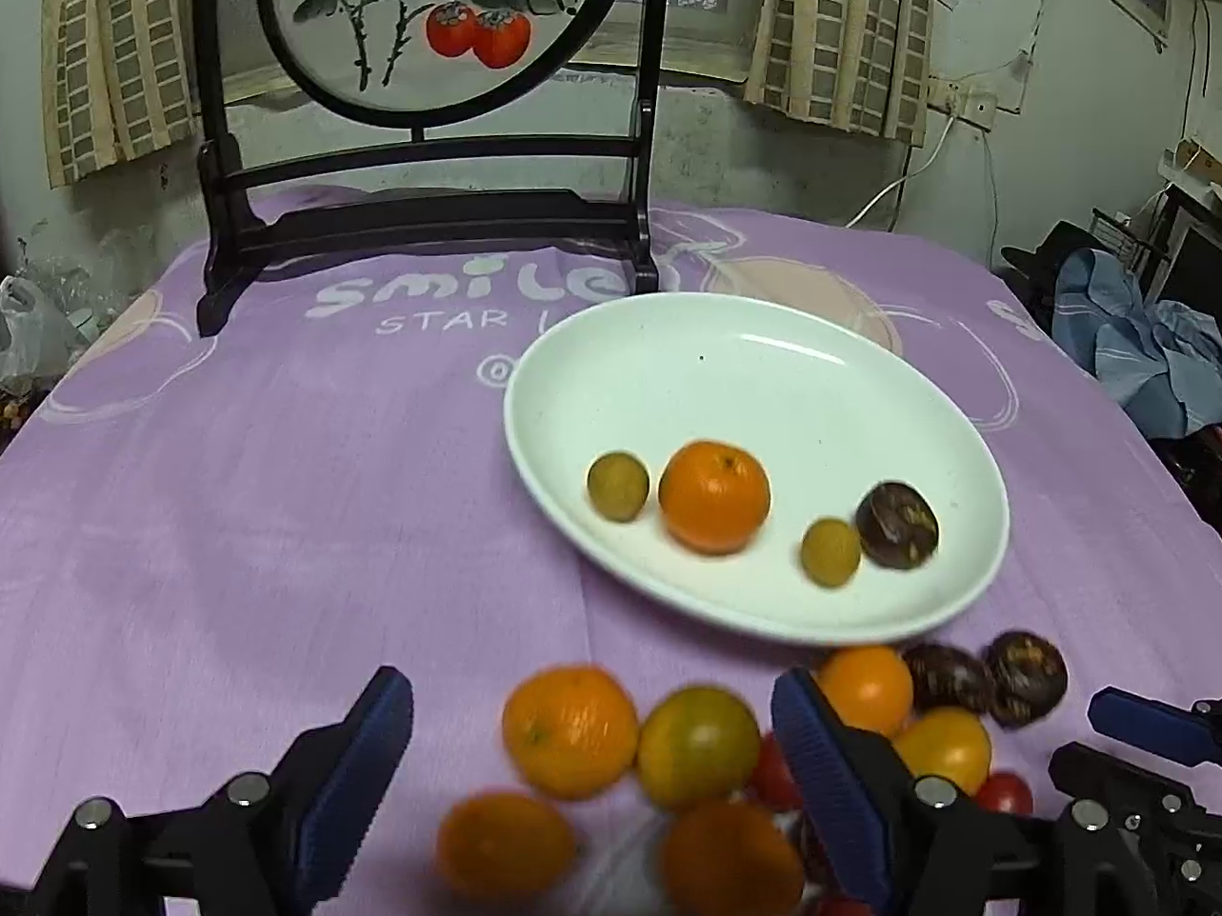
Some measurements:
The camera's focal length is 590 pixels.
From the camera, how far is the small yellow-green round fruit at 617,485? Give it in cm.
23

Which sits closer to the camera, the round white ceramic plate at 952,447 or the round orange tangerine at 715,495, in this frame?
round orange tangerine

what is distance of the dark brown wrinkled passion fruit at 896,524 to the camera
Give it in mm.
231

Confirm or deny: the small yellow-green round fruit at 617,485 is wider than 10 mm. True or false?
True

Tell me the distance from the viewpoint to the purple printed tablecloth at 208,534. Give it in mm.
233

